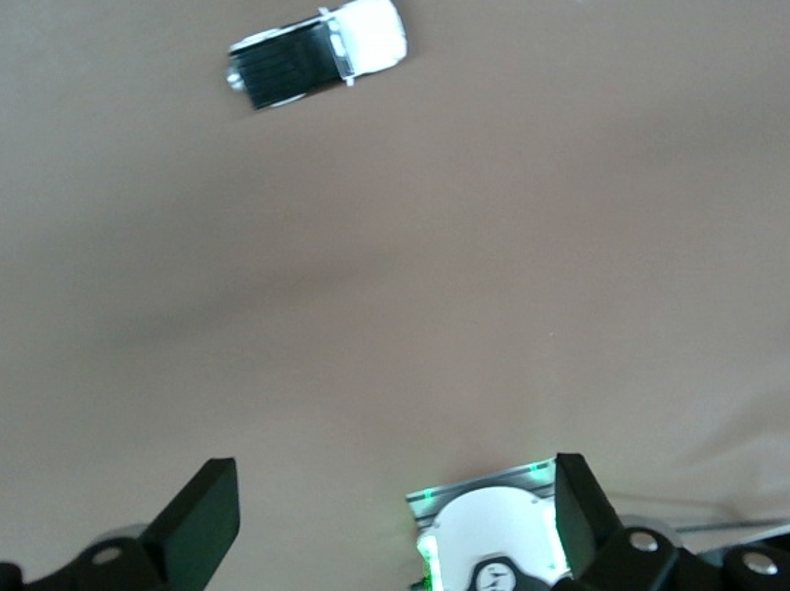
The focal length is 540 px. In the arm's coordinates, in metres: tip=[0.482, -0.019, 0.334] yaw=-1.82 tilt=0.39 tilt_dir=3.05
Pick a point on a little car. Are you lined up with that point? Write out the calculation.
Little car: at (318, 54)
Spot straight below the gripper: (395, 159)
Gap right in the image ≈ -0.054 m
Gap up in the image ≈ 0.090 m
Image right, in the arm's axes = (cos(yaw), sin(yaw)) = (cos(-1.82), sin(-1.82)) = (-0.247, -0.969)
Image up, in the arm's axes = (-sin(yaw), cos(yaw)) = (0.969, -0.247)
Move = gap right × image right + gap up × image up = -0.054 × (-0.247, -0.969) + 0.090 × (0.969, -0.247) = (0.101, 0.030) m
Target = tip + move = (0.482, -0.019) + (0.101, 0.030) = (0.583, 0.011) m
Distance to move = √(0.101² + 0.030²) = 0.105 m
Lined up (within 0.02 m)? 0.105 ≥ 0.02, so no
